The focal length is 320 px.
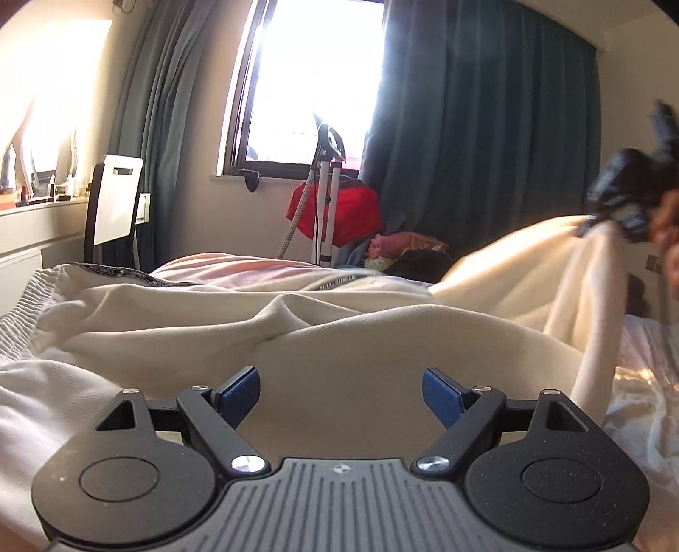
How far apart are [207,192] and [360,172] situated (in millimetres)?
908

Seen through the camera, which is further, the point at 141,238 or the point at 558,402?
the point at 141,238

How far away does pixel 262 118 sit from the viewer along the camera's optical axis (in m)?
1.702

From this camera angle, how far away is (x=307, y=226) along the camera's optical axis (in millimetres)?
1396

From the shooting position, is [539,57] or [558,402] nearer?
[558,402]

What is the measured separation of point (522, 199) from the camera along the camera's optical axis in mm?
1561

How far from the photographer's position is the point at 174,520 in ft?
0.128

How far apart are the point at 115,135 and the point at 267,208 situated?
3.810 feet

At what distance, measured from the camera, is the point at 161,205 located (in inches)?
63.26

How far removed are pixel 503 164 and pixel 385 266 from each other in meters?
0.972

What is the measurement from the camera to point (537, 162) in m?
1.502

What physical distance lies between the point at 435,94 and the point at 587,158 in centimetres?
109.8

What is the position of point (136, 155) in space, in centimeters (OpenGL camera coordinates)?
(-124.6, 83.9, -145.2)

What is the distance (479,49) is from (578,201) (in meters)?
1.127

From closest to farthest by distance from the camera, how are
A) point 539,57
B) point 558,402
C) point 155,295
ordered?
point 558,402, point 155,295, point 539,57

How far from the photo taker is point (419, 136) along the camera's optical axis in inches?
59.82

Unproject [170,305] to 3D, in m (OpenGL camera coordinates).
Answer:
(-0.168, -0.011, -0.274)

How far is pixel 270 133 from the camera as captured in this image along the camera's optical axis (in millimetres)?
1733

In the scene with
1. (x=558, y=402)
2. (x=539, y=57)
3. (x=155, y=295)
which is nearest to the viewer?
(x=558, y=402)

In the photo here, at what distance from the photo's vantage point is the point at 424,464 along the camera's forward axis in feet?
0.198

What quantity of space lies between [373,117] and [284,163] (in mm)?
571

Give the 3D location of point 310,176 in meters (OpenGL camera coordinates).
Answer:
(-0.139, 0.508, -1.275)
